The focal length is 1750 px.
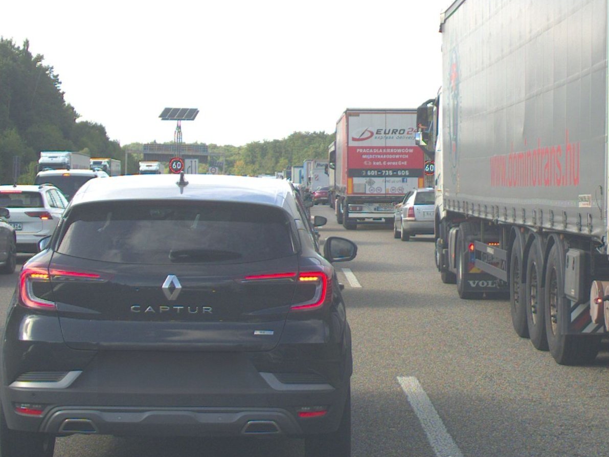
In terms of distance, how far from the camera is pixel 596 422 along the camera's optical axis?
11.4 meters

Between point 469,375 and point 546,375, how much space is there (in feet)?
2.04

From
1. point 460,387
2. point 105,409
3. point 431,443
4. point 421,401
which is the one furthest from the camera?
point 460,387

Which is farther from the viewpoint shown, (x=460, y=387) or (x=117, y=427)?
(x=460, y=387)

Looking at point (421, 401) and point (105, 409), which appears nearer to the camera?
point (105, 409)

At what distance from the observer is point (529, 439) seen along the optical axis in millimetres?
10606

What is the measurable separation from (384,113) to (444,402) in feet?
146

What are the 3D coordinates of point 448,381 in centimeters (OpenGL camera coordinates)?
(111, -117, -1354)

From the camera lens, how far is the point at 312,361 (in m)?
8.43

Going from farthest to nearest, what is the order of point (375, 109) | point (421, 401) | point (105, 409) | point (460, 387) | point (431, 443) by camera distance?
point (375, 109) > point (460, 387) > point (421, 401) > point (431, 443) > point (105, 409)

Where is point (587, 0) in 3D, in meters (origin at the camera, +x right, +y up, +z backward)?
(2.20, 1.76, -13.57)

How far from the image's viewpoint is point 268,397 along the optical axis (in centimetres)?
841

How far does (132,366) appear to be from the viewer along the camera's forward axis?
8.41m

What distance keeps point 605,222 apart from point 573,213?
74.7 inches

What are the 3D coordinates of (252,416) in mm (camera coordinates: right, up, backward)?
(-246, -881, -8304)

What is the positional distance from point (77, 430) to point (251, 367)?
2.90 feet

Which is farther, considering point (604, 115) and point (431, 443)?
point (604, 115)

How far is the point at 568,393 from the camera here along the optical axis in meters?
12.8

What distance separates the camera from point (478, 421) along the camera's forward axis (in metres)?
11.4

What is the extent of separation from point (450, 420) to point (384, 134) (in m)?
45.3

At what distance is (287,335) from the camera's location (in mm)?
8519

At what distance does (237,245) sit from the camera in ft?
28.4

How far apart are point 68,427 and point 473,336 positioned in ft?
31.4
